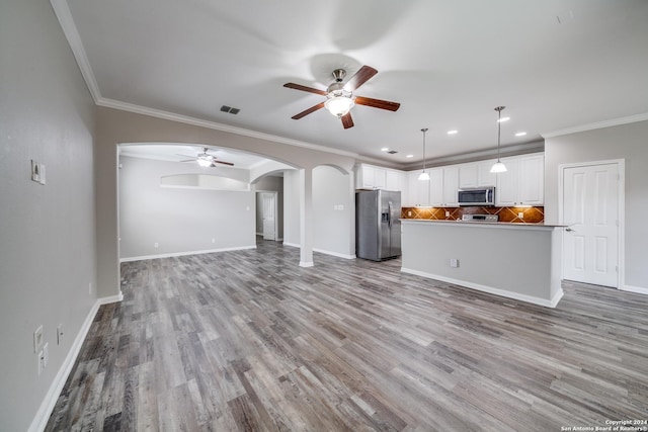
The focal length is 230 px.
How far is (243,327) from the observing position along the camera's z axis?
2.64 meters

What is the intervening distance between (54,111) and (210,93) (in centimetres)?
164

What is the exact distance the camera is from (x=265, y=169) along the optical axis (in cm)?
708

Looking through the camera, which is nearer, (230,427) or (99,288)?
(230,427)

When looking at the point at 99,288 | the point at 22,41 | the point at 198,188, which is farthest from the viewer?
the point at 198,188

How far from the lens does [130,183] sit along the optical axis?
5.93m

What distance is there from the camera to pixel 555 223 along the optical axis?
446cm

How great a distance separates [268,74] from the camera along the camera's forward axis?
264cm

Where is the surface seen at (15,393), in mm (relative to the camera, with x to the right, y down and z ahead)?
(-1525, 877, 1152)

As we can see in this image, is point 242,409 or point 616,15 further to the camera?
point 616,15

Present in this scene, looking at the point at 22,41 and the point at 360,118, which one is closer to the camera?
the point at 22,41

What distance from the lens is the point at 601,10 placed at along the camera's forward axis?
1783 mm

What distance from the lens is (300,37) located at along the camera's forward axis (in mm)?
2084

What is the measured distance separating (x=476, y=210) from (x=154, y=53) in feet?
23.5

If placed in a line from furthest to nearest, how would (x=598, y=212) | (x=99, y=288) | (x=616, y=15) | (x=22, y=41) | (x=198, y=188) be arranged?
1. (x=198, y=188)
2. (x=598, y=212)
3. (x=99, y=288)
4. (x=616, y=15)
5. (x=22, y=41)

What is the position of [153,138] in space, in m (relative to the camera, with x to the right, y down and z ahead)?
(-2.62, -1.20, 3.58)

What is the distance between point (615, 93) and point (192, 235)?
883cm

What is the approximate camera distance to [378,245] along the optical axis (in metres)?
5.93

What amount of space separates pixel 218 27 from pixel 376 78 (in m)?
1.68

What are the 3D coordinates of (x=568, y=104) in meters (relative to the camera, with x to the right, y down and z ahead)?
(3.54, -1.61, 3.38)

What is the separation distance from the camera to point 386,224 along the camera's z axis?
239 inches

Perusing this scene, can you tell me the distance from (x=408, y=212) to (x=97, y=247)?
24.4 feet

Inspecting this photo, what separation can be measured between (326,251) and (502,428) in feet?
18.9
